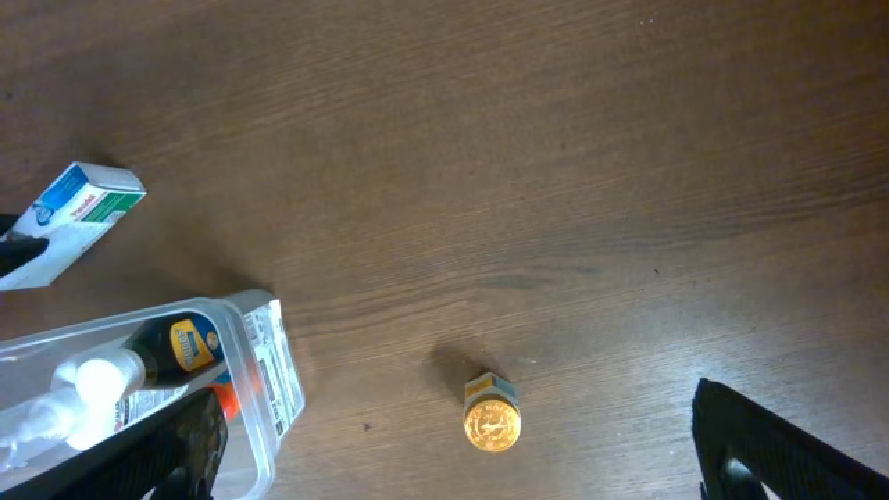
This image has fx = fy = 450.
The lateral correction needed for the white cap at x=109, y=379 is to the left.
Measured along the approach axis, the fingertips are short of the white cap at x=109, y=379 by 12.9 cm.
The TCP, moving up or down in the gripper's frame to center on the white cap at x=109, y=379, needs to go 10.4 cm down.
